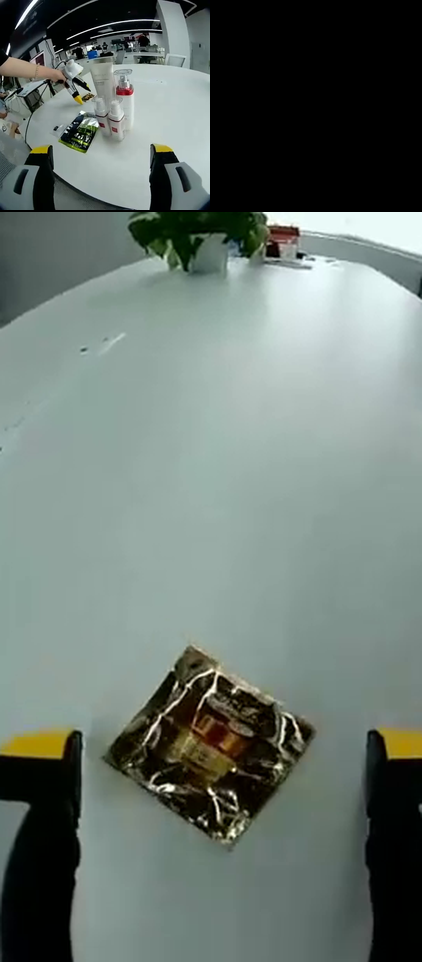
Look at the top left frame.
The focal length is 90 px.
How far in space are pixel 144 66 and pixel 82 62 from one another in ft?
7.636

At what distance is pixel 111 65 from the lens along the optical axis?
185 millimetres

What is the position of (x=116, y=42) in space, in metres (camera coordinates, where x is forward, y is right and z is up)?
(4.459, 0.708, 3.651)

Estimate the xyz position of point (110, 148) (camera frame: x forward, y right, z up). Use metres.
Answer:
(0.219, 0.016, -0.113)

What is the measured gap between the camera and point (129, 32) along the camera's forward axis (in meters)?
4.288

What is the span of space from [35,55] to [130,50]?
12.649 ft

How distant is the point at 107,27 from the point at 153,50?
2993 mm

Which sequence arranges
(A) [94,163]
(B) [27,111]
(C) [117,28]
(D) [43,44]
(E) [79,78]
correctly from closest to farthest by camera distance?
(A) [94,163] → (E) [79,78] → (B) [27,111] → (D) [43,44] → (C) [117,28]

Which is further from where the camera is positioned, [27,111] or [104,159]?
[27,111]

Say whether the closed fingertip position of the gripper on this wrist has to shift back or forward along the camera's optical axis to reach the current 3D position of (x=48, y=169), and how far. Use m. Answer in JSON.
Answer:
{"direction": "back", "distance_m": 0.073}

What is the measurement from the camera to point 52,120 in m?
0.369

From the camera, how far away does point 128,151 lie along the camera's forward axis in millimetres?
201

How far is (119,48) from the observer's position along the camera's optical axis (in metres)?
4.582

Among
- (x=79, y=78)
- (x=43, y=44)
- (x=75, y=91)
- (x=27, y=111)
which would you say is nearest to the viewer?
(x=75, y=91)

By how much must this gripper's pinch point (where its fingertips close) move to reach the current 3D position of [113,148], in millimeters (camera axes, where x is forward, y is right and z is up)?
(91, 17, -55)

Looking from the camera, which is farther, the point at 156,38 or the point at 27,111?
the point at 156,38

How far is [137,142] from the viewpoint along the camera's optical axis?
21.7 centimetres

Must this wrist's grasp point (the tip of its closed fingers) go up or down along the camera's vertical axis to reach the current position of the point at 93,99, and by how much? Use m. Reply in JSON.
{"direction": "up", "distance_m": 0.067}

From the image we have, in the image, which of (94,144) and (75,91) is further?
(75,91)

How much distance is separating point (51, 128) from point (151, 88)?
1.678 ft

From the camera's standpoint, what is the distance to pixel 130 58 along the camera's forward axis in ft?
6.793

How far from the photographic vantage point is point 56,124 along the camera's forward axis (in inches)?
13.40

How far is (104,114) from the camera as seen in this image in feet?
0.669

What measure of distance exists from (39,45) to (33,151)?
493.7cm

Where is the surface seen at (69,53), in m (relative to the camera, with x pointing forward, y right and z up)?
(4.604, -2.130, 3.115)

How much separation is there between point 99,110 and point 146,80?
0.461 meters

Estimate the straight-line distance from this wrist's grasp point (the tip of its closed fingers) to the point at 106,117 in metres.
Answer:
0.085
